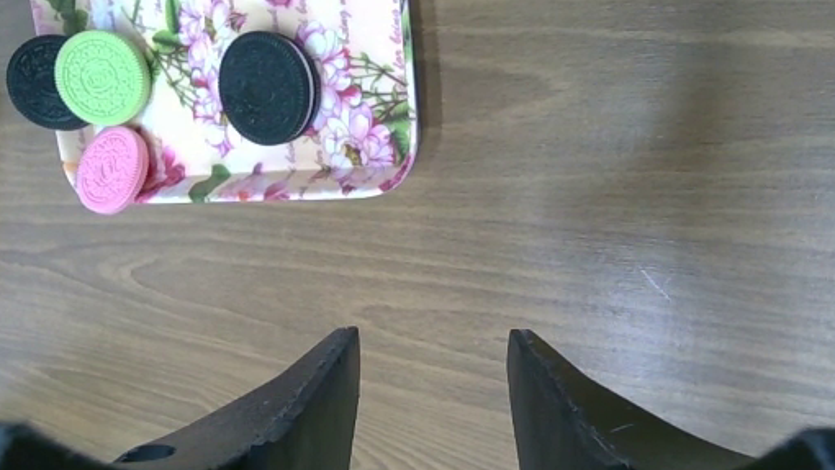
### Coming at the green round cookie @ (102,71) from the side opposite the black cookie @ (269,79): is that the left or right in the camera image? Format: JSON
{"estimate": "left"}

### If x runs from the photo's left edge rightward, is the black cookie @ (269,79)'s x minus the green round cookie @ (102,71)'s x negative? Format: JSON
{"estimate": "no"}

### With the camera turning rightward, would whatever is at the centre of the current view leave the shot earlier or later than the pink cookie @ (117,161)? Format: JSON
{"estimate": "later"}

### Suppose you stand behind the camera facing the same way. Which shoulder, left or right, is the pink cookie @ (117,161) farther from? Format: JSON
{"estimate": "right"}

